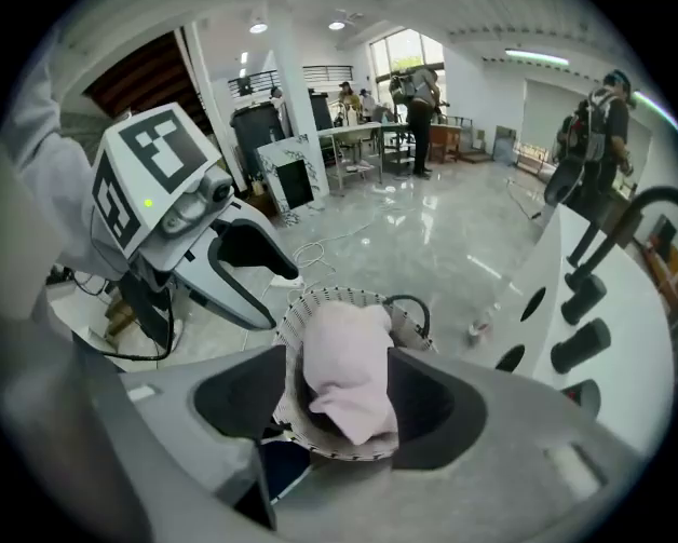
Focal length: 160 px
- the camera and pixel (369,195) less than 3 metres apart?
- yep
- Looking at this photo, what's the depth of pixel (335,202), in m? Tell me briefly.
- Pixel (335,202) sits 1.864 metres from the camera.
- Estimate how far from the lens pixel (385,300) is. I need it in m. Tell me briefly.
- From the viewpoint of this photo, pixel (385,300) is 0.421 metres away.
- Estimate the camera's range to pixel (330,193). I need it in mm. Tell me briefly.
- Pixel (330,193) lies at roughly 2065 millimetres from the camera.
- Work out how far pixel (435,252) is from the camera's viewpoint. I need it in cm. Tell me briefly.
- Relative to the camera, pixel (435,252) sits at a depth of 109.4 centimetres.
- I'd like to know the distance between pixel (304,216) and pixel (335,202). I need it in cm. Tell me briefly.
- Measured point to point, pixel (304,216) and pixel (335,202) are 44.8 centimetres apart.
